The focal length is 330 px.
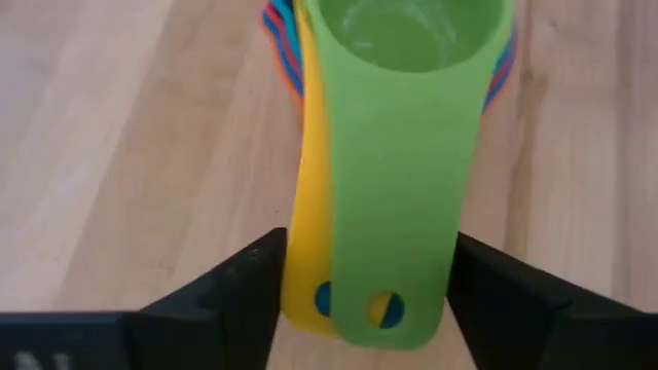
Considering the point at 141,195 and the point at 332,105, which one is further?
the point at 141,195

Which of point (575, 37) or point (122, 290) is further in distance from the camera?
point (575, 37)

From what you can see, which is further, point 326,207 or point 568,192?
point 568,192

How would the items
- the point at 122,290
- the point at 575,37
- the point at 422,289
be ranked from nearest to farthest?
the point at 422,289 < the point at 122,290 < the point at 575,37

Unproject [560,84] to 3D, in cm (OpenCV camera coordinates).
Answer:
(11.3, -5.1, 16.3)

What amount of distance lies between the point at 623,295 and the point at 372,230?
12.6 cm

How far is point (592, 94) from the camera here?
0.530ft

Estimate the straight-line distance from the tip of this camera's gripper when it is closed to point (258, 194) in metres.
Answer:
0.063

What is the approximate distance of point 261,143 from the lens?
158mm

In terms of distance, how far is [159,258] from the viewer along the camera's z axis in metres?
0.145

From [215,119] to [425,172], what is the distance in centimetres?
11.1

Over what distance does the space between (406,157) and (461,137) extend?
0.61 inches

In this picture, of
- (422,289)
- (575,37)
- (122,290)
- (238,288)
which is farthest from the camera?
(575,37)

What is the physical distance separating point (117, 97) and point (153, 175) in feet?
0.154

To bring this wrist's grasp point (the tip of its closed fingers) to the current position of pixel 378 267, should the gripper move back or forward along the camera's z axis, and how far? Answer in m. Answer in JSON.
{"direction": "back", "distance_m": 0.019}

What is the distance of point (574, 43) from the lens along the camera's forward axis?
168 millimetres

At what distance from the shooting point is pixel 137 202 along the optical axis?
0.497ft

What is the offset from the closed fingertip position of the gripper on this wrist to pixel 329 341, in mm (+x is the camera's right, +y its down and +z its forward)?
(-11, 44, 27)

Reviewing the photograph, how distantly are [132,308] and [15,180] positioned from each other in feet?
0.279

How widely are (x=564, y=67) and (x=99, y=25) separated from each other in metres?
0.241

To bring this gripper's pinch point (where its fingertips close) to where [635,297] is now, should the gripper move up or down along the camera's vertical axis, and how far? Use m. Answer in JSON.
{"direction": "down", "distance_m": 0.027}

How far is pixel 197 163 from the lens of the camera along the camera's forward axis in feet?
0.510

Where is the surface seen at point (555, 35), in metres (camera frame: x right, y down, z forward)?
(0.115, -0.079, 0.170)

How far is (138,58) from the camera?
169 millimetres

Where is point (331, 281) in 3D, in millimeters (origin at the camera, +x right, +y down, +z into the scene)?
(0, 25, 91)

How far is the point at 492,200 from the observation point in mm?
150

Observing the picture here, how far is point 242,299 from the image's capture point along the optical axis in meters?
0.067
